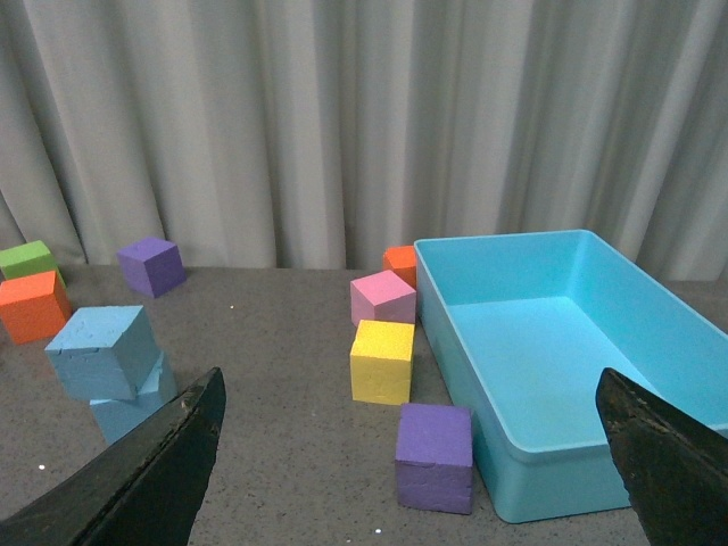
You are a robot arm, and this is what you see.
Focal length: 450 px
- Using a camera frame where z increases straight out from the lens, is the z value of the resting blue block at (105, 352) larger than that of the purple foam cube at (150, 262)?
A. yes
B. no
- B
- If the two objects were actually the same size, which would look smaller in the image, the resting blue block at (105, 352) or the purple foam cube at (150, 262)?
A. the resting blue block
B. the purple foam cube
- B
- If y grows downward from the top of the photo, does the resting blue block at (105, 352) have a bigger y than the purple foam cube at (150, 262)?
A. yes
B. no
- A
